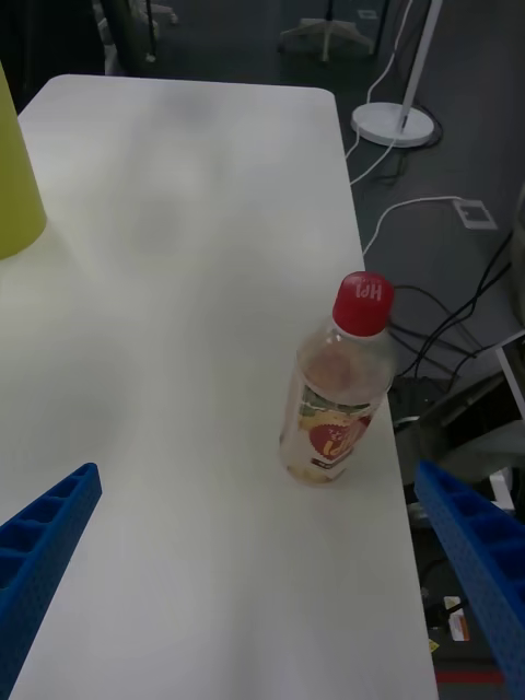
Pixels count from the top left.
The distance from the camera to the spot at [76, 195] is twenty-five inches.
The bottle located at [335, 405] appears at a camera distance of eleven inches.
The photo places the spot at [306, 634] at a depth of twelve inches.
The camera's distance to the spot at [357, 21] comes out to one hundred forty-one inches.
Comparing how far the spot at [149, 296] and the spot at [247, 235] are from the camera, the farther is the spot at [247, 235].
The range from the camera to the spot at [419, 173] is eighty-four inches.
